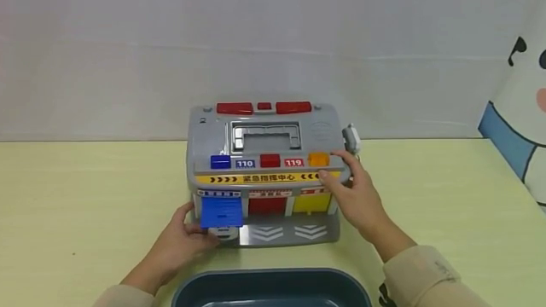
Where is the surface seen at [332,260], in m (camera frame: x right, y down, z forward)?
(0.086, 0.175, 0.621)

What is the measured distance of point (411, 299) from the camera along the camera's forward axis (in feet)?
1.516

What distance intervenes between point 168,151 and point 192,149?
20.9cm

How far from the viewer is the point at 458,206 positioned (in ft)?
2.418

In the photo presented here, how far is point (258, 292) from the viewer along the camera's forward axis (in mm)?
547

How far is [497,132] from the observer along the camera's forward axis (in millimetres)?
810

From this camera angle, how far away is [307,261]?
0.618 metres

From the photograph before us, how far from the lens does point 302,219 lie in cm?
65.3

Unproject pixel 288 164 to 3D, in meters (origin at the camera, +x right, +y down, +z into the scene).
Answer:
(0.021, 0.016, 0.587)

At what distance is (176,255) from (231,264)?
104mm

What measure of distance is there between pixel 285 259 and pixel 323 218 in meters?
0.095

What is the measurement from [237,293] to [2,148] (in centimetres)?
53.6

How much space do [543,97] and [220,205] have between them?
0.569 meters

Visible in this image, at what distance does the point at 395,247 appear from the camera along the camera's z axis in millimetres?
507

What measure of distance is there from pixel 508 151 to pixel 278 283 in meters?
0.532

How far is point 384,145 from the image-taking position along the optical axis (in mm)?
868

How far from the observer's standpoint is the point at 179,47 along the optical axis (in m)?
0.668

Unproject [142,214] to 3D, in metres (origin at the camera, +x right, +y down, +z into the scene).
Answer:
(-0.216, 0.111, 0.668)
